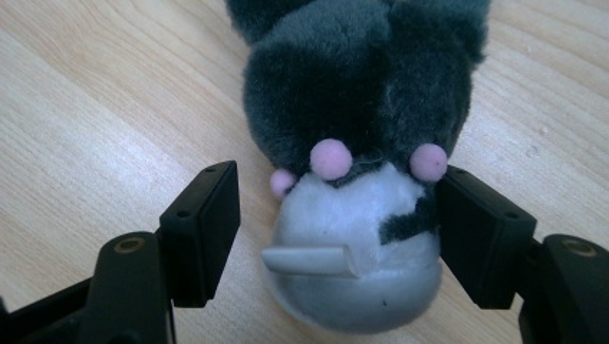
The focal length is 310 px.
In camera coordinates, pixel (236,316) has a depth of 12.5 cm.
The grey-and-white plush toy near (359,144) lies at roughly 8.4 cm from the camera.
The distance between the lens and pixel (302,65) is 8.5 cm.
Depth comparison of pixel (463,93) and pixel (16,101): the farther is pixel (16,101).
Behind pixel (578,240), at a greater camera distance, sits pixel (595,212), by 6.0 cm.
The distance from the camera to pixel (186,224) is 6.7 cm.
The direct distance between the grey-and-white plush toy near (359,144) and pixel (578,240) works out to 5.1 cm.
